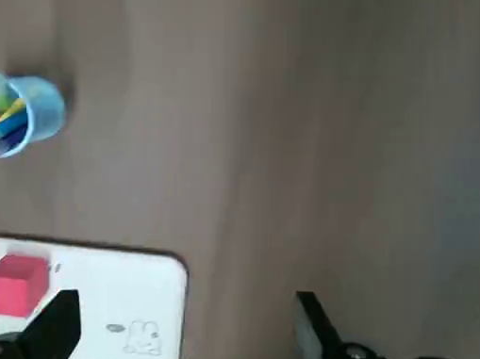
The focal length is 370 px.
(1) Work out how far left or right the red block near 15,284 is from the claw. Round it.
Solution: 0.25m left, roughly.
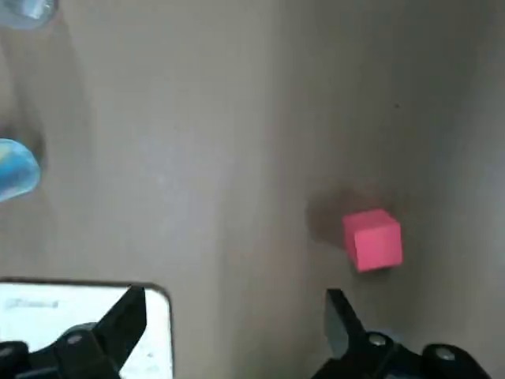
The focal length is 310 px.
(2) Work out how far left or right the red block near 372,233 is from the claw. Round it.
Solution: 0.16m right, roughly.
